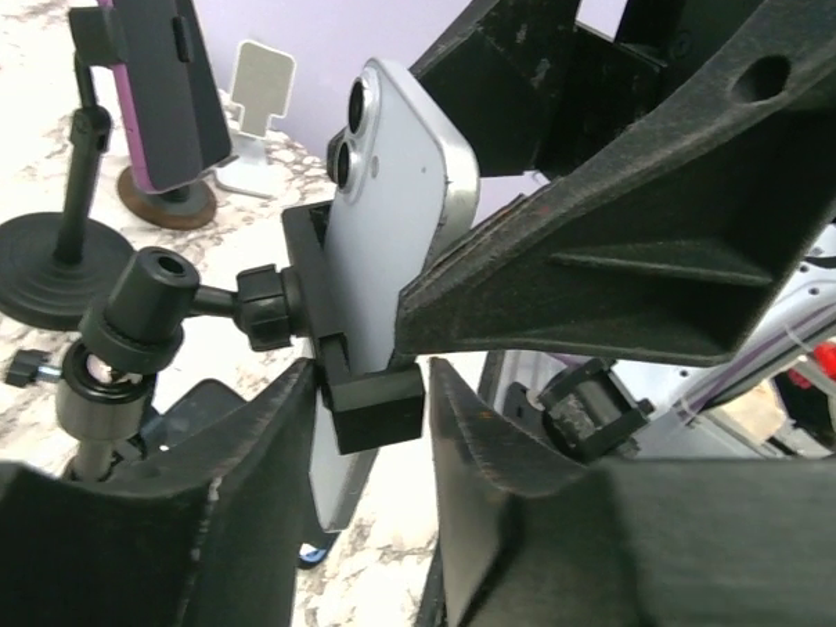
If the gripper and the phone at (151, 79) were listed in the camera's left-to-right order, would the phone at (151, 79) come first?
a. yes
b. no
a. yes
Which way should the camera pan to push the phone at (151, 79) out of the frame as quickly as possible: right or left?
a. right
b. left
a. right
